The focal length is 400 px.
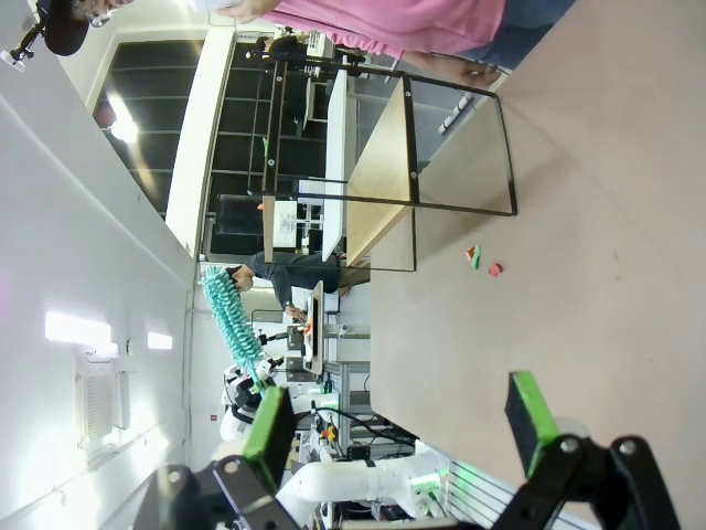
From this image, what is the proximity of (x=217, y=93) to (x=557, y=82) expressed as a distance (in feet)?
20.443

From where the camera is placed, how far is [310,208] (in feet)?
17.261

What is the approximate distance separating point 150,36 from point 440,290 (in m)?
7.268

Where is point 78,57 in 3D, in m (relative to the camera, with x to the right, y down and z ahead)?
(-3.966, -3.255, 4.369)

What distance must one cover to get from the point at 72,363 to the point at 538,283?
2.874 meters

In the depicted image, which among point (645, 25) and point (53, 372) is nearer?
point (645, 25)

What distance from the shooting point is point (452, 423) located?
2.178ft

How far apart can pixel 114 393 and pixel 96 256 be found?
1.178m

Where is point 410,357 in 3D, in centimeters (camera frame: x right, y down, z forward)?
(14.7, 18.0, 89.2)

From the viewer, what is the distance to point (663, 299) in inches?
10.95

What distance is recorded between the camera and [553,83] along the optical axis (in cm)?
42.8

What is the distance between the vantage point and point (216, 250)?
543.5 cm

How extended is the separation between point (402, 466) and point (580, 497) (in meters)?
1.012

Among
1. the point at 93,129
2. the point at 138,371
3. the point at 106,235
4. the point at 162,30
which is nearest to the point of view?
the point at 93,129

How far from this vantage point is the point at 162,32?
547.9cm

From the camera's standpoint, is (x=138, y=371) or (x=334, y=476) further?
(x=138, y=371)

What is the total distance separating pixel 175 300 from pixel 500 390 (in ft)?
16.174

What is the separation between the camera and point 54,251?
211.2 cm

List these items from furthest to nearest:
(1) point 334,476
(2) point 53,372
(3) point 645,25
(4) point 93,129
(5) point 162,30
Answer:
(5) point 162,30 → (4) point 93,129 → (2) point 53,372 → (1) point 334,476 → (3) point 645,25

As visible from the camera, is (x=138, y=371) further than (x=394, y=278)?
Yes

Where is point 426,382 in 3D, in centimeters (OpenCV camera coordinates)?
(16.4, 21.5, 79.5)

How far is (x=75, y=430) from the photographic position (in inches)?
87.08

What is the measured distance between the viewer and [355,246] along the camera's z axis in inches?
29.83
